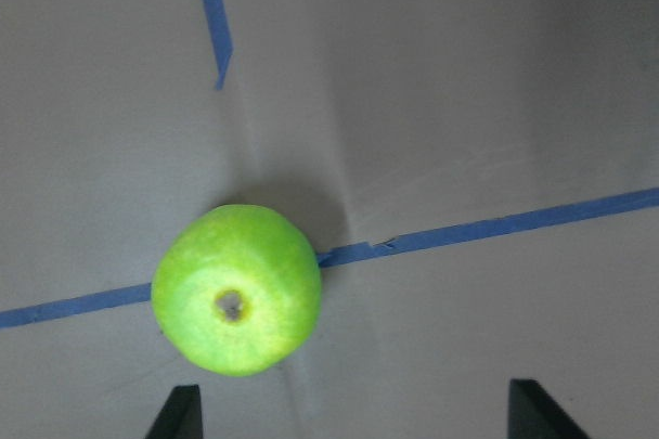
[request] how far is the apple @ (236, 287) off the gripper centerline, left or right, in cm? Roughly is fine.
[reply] 4 centimeters to the left.
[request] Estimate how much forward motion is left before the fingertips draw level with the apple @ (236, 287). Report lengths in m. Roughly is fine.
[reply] 0.05 meters.
